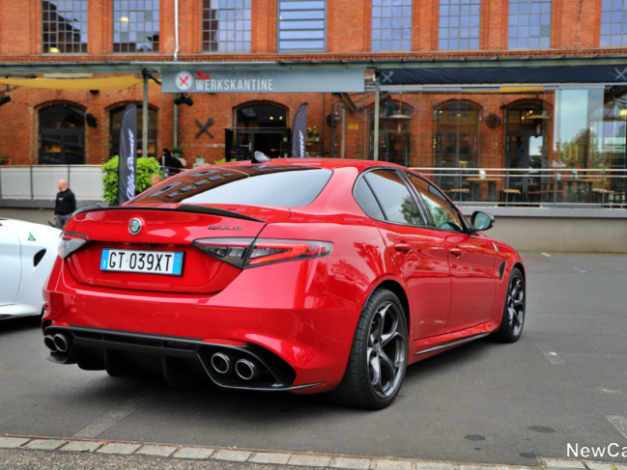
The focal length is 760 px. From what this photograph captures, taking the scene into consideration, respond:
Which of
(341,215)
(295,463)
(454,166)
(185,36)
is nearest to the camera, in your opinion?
(295,463)

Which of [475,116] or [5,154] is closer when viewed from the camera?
[475,116]

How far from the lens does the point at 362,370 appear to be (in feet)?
13.7

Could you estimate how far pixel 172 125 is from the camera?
2851 centimetres

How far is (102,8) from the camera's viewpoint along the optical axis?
28.8 meters

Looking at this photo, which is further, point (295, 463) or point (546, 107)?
point (546, 107)

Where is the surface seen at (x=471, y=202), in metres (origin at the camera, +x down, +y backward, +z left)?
(-0.86, -20.01, -4.17)

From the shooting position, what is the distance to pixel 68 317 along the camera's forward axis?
4.22 m

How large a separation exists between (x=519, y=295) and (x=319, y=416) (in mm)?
3300

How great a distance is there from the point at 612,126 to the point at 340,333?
62.8 feet

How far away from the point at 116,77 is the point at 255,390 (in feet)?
63.4

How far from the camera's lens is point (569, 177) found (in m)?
19.7

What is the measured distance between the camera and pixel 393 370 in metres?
4.59

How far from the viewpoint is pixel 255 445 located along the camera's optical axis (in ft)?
12.5

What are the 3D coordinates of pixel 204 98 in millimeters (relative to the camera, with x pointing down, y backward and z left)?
(-5076, -28214, 4068)

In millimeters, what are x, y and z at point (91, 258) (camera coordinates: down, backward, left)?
(131, -4257, 1252)

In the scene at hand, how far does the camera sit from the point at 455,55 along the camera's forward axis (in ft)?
88.4

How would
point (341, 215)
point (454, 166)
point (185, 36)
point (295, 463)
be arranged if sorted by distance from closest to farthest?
point (295, 463) → point (341, 215) → point (454, 166) → point (185, 36)

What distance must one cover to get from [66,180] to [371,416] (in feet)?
60.7

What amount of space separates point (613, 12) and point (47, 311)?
26.7m

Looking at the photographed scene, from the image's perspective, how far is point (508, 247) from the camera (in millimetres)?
6801

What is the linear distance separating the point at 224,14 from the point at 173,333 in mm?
26361
